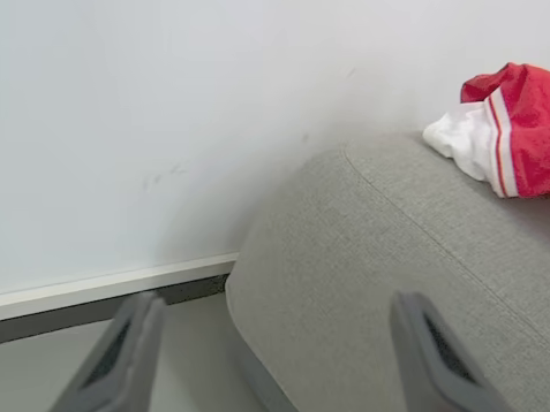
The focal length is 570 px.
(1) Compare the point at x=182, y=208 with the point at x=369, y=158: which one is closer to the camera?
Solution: the point at x=369, y=158
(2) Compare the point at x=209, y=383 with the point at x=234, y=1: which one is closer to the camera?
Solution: the point at x=234, y=1
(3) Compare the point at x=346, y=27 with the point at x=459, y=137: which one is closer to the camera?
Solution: the point at x=459, y=137
